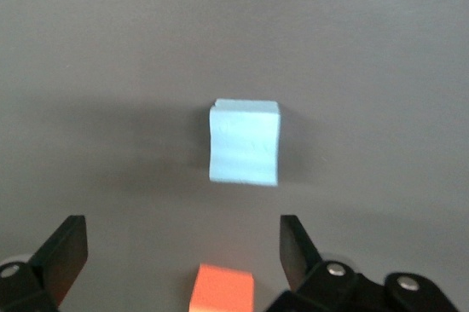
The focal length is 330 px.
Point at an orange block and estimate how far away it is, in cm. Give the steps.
Pixel: (223, 290)
Edge pixels: (193, 288), (253, 288)
Apparent size = 253 − 193 = 60 px
True size ≈ 6.3 cm
Depth = focal length × true size / apparent size = 330 × 6.3 / 60 = 34.6 cm
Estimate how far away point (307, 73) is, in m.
0.32
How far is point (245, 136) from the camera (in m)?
0.27
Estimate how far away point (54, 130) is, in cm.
37.4
